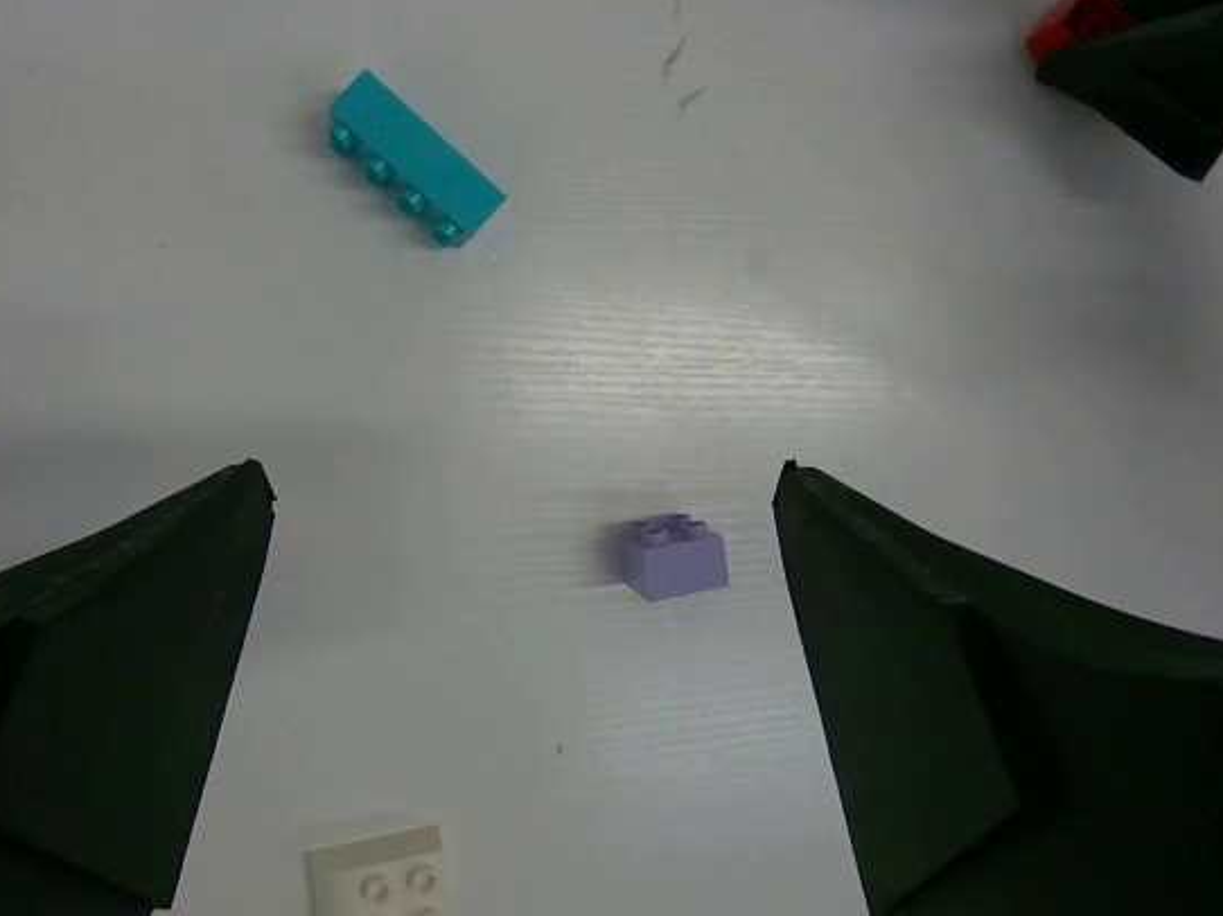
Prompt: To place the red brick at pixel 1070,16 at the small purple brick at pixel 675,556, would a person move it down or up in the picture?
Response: down

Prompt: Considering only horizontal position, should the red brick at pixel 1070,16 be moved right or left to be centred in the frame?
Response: left

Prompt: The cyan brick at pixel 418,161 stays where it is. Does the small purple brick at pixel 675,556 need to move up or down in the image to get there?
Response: up

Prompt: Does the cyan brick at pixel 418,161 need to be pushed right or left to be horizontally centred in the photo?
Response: right

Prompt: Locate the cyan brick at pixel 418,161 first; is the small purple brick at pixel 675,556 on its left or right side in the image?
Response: right

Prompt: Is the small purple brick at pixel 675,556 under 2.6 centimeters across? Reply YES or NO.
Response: NO

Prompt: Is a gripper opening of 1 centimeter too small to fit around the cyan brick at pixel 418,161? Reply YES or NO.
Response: YES

